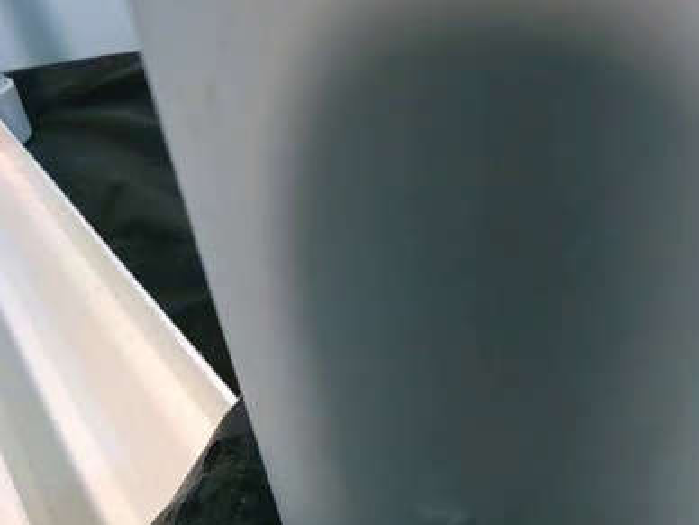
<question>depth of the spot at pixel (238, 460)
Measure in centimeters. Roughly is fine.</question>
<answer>7</answer>
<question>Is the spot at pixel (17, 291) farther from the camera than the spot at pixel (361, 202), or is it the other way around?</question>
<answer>spot at pixel (17, 291)</answer>
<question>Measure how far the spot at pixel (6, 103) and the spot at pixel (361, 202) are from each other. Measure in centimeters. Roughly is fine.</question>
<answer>39</answer>
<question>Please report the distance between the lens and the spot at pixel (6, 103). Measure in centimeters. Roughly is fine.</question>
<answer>38</answer>
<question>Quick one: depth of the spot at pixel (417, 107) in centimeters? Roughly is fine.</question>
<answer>4</answer>
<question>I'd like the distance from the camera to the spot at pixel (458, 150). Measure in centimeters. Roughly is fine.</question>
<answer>4</answer>
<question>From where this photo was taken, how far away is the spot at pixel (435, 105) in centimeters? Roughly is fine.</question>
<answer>4</answer>
